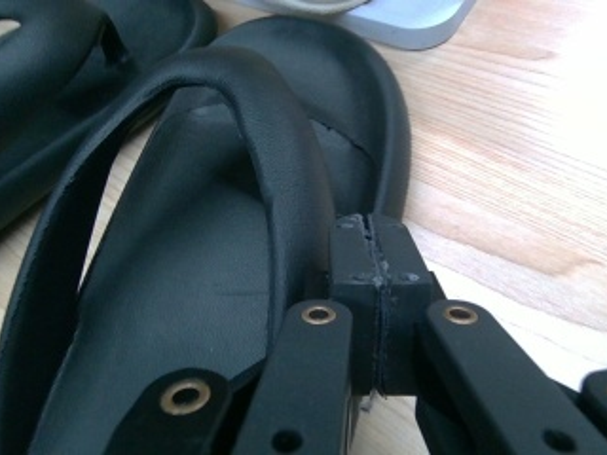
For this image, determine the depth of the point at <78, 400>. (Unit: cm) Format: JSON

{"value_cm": 14.6}

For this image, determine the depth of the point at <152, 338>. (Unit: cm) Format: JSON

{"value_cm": 15.3}

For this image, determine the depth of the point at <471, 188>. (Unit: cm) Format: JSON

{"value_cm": 16.6}

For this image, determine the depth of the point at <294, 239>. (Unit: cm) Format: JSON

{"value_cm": 9.4}

